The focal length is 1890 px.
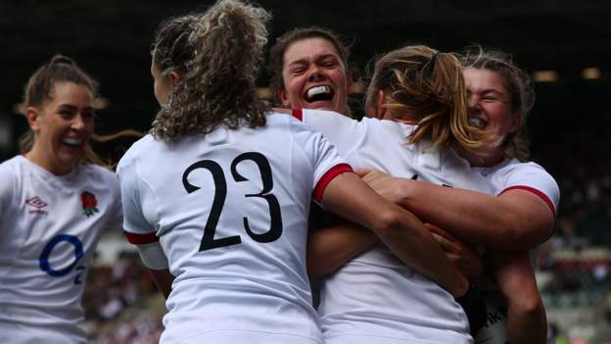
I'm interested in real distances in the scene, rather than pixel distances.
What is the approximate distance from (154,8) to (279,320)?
1320 inches

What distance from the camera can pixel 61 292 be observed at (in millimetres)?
8945

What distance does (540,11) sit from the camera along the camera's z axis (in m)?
35.2

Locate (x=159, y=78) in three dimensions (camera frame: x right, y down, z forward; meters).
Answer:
(-0.45, -0.28, 5.75)

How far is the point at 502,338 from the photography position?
6.05 metres

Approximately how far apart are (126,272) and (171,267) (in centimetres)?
3837

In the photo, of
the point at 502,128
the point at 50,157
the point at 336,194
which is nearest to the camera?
the point at 336,194

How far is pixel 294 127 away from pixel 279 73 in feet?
8.28

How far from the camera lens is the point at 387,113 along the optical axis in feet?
19.9

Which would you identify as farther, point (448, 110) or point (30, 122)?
point (30, 122)

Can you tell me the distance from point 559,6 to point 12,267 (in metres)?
26.7

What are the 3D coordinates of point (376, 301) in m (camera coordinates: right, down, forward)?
(0.20, 0.37, 5.35)

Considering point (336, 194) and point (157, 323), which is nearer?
point (336, 194)

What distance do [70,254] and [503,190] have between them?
3524mm

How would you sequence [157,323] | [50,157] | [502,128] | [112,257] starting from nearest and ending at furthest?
[502,128]
[50,157]
[157,323]
[112,257]

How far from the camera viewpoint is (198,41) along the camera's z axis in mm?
5504

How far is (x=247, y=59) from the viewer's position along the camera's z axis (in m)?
5.52

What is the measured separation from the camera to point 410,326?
5.30m

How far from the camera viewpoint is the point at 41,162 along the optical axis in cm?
952

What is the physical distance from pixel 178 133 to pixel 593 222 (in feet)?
110

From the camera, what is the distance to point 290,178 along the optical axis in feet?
17.2

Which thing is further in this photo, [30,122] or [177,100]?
[30,122]

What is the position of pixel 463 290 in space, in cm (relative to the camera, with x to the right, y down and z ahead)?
(46, 35, 554)
